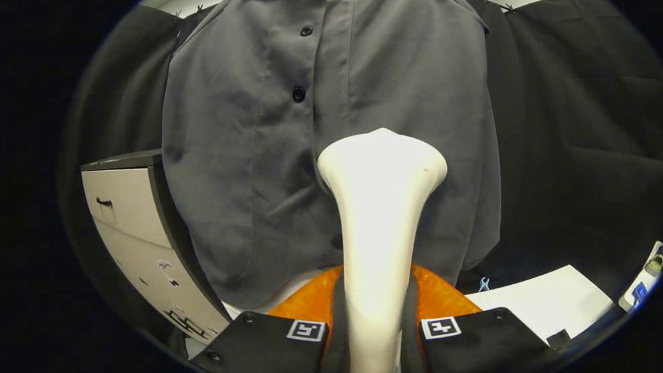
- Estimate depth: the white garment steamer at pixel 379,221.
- 12.6 cm.
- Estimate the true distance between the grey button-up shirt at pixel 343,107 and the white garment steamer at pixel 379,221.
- 15.2 cm.
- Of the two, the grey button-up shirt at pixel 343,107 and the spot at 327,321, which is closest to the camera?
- The spot at 327,321.
